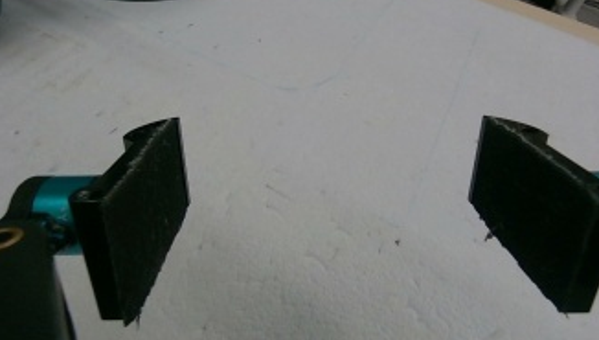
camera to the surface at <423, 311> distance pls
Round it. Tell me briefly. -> Approximately 0.16 m.
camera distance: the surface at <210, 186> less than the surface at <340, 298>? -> no
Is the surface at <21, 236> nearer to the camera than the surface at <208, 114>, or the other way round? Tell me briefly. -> The closer one is the surface at <21, 236>.
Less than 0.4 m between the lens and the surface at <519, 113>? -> yes
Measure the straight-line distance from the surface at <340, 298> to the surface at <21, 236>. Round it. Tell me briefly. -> The distance is about 0.12 m.
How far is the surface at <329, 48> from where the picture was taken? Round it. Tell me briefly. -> 0.26 m from the camera.
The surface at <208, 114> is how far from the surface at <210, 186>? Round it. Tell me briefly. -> It comes to 0.05 m.
